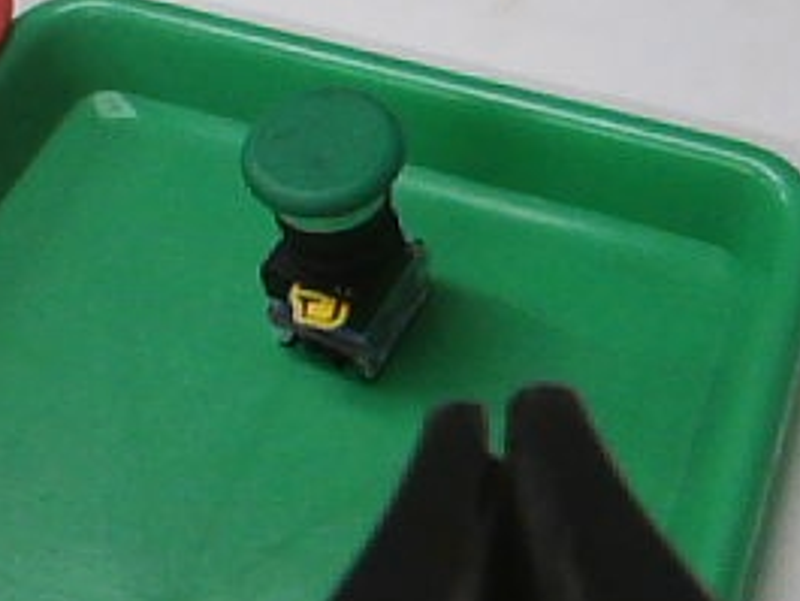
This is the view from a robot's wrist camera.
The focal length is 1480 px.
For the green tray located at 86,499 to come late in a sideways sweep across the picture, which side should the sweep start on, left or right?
right
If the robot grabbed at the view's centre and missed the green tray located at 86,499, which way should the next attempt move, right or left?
left
